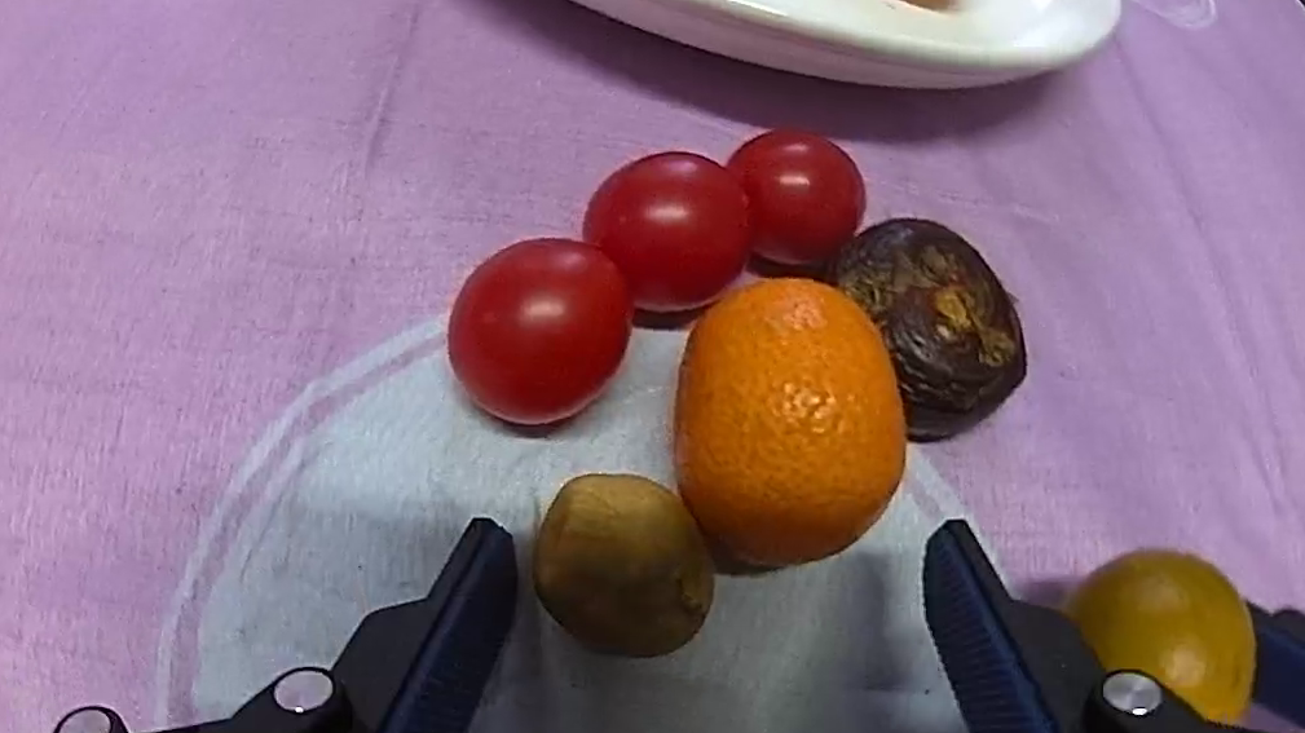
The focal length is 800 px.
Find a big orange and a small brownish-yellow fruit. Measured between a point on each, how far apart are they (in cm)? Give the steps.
Big orange: pixel (784, 401), depth ≈ 10.8 cm
Small brownish-yellow fruit: pixel (618, 570), depth ≈ 10.4 cm
Offset in the image plane ≈ 3.2 cm
Depth offset = 10.8 − 10.4 = 0.4 cm
Total distance = √(offset in the image plane² + depth offset²) = √(3.2² + 0.4²) = 3.2 cm
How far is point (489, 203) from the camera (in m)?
0.153
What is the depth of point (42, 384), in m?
0.107
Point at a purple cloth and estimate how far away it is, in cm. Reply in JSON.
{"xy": [109, 120], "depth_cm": 13.6}
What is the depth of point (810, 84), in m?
0.199
